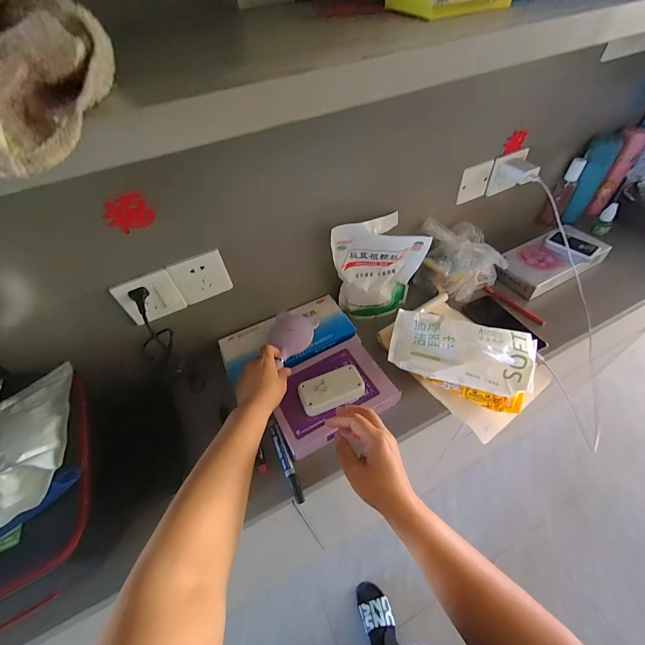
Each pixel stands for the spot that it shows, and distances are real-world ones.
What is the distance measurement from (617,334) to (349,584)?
4.932 ft

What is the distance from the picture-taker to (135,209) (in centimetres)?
43.4

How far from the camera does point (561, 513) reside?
131.6 centimetres

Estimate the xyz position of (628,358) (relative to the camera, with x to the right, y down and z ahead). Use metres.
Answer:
(1.617, 0.189, 1.685)

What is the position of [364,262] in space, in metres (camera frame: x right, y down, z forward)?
(0.087, -0.123, 0.657)

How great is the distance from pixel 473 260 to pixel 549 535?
1.298m

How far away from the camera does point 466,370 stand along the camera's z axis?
0.561 m

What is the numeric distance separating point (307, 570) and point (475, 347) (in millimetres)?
1239

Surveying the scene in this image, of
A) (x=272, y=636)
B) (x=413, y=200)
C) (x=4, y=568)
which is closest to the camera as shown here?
(x=4, y=568)

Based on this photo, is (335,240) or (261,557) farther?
(261,557)

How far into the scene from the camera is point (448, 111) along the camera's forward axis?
0.755m

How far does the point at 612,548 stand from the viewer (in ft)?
3.971

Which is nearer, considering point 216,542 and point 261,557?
point 216,542

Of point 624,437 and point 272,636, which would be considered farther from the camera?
point 624,437

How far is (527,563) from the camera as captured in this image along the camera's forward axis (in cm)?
126.7

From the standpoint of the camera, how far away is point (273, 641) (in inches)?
45.45

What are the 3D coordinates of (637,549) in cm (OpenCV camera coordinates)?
(117.3, 84.7, 118.7)

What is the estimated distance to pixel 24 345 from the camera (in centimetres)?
54.9

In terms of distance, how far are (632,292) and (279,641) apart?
163.1 centimetres

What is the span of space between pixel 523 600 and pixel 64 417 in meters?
0.576

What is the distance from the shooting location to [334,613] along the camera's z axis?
120.2 cm

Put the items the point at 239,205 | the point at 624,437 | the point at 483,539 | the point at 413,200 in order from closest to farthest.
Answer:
the point at 239,205, the point at 413,200, the point at 483,539, the point at 624,437

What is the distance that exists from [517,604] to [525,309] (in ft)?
2.068
